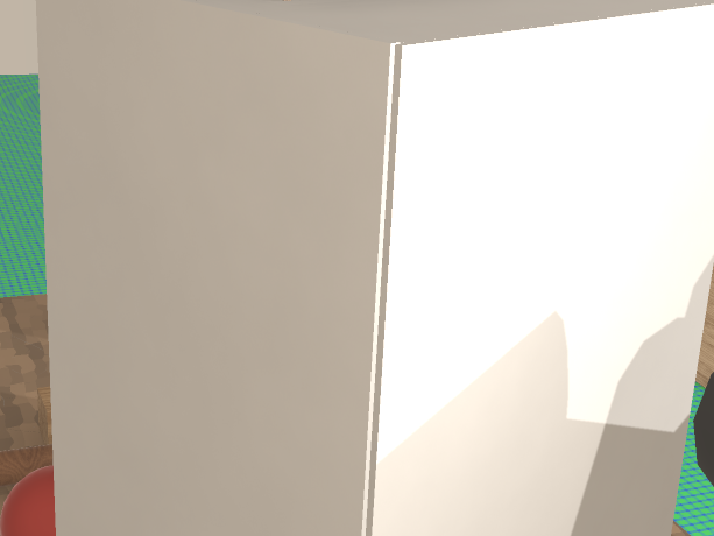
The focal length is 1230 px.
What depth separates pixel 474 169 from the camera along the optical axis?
1.656 ft

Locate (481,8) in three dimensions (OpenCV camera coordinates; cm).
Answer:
(5.6, -11.7, 55.6)

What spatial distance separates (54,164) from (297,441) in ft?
0.643

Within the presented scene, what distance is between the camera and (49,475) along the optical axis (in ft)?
2.470

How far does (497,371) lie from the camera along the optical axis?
1.839 feet

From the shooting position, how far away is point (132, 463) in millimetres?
629

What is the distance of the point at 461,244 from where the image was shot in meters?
0.512

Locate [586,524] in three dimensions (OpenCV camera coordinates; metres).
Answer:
(0.126, 0.141, 0.672)

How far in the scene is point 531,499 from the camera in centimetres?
61.7

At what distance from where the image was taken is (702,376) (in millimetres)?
2528

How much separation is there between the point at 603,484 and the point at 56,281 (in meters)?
0.314

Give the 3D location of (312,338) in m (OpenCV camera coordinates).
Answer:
(-0.018, 0.029, 0.515)

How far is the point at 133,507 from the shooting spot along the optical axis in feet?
2.092

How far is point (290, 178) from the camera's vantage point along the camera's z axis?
1.650ft

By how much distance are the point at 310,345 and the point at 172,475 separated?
0.134 metres

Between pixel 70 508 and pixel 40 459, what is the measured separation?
7.59 inches
